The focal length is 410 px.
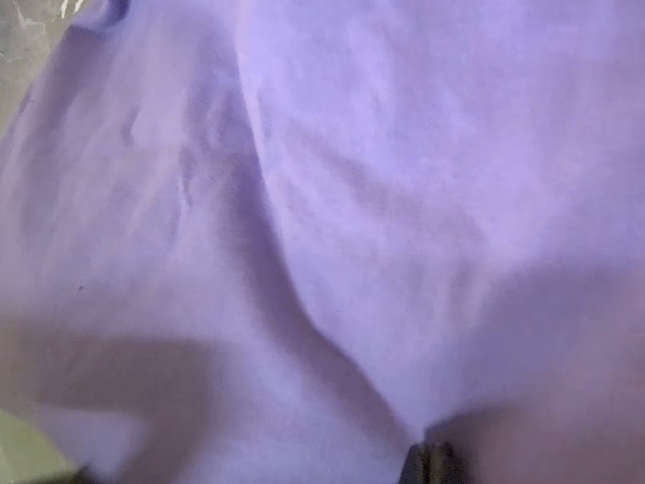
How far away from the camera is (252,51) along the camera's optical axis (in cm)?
11.5

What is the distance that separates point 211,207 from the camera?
0.435 feet

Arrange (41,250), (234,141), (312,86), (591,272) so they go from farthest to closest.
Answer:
(41,250) → (234,141) → (312,86) → (591,272)

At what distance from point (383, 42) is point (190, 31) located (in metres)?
0.092

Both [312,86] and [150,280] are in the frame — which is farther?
[150,280]

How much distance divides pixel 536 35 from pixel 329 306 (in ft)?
0.250

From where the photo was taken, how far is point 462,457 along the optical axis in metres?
0.090

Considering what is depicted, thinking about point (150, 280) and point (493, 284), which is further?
point (150, 280)

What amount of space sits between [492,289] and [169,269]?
0.102 m

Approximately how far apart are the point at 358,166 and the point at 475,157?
0.092 ft

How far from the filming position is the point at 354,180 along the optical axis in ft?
0.325

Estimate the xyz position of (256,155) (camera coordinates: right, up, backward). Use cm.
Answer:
(-1.7, 2.3, -12.5)

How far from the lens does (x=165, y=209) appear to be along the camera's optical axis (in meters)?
0.150

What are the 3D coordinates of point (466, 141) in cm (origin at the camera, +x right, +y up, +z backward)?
(3.1, 2.0, -8.2)

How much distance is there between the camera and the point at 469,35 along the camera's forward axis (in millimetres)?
78

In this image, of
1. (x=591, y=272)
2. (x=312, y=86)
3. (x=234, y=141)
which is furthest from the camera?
(x=234, y=141)

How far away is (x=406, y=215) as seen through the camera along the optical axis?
93 mm

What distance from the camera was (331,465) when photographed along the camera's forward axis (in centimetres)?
11.4

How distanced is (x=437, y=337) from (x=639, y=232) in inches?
1.87

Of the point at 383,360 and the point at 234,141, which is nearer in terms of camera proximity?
the point at 383,360

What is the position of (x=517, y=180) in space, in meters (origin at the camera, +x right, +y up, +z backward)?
(0.040, 0.012, -0.077)

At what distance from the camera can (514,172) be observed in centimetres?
7.7

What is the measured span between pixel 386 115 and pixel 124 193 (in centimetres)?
11.6
